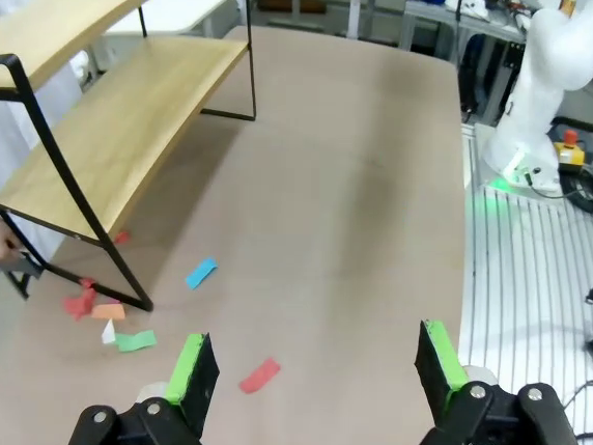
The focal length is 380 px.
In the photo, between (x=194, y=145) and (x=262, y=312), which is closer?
(x=262, y=312)

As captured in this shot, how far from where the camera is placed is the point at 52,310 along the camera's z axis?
444 mm

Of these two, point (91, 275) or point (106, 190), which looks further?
point (91, 275)

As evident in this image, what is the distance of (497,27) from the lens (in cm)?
149.2

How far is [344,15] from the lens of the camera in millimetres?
3024

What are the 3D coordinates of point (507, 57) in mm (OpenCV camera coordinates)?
(1089, -849, 1599)

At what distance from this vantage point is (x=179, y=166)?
2.005ft

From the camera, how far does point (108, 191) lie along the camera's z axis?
0.364 metres

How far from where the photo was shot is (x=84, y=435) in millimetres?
77

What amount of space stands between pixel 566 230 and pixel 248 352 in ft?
2.532

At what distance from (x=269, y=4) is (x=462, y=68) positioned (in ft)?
5.827

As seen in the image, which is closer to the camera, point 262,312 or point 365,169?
point 262,312

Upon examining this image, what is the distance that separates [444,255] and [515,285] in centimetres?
26.2

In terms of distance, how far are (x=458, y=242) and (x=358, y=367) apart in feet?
0.817

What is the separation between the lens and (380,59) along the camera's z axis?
0.846 meters

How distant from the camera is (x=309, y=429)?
0.375 m

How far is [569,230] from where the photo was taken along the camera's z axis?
73.0 cm

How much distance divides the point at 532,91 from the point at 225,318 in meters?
0.723

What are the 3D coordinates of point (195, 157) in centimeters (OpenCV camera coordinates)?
(-17.3, -11.2, 62.5)

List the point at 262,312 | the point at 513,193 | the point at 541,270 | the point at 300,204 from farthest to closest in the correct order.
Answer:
the point at 513,193 > the point at 541,270 > the point at 300,204 > the point at 262,312

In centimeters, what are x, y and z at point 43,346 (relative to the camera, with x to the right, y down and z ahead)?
(-34.4, 16.9, 41.0)

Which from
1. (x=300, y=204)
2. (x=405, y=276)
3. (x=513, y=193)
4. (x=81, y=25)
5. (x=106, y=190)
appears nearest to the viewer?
(x=81, y=25)

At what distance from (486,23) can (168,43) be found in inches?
64.31
